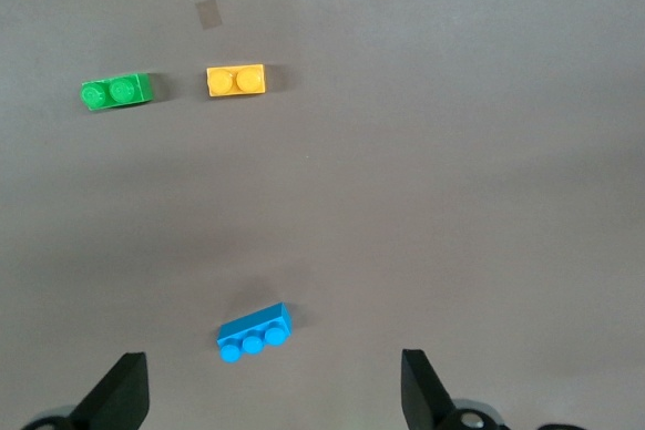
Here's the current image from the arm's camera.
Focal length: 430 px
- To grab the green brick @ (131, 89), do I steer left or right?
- From what I can see, left.
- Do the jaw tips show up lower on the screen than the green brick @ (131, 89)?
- Yes.
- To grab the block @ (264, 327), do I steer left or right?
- From what I can see, left.
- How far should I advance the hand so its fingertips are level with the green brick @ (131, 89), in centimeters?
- Approximately 31.1 centimeters.
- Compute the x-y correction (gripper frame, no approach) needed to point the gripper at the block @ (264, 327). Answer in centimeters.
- Move the gripper 4.2 centimeters left and 14.4 centimeters down.
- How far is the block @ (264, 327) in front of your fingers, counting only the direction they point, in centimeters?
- 38.7 centimeters more.
